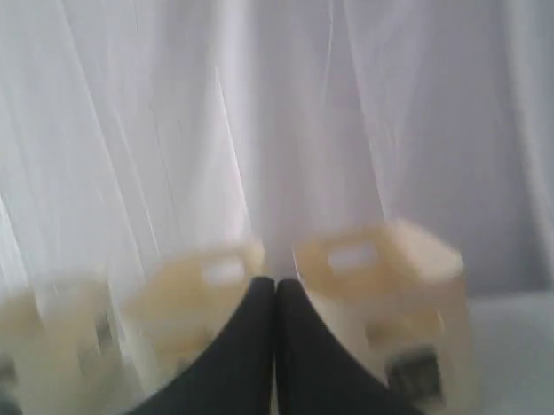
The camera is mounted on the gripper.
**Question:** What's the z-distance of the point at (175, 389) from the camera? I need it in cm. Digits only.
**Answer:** 7.2

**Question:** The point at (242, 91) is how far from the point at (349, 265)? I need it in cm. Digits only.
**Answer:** 32.9

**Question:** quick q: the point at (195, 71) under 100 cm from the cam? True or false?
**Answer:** True.

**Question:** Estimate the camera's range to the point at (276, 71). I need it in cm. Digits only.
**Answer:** 70.3

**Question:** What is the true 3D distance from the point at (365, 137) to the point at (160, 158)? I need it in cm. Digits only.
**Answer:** 35.8

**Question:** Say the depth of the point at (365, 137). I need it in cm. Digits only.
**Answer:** 71.0

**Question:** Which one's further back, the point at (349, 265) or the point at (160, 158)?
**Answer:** point at (160, 158)

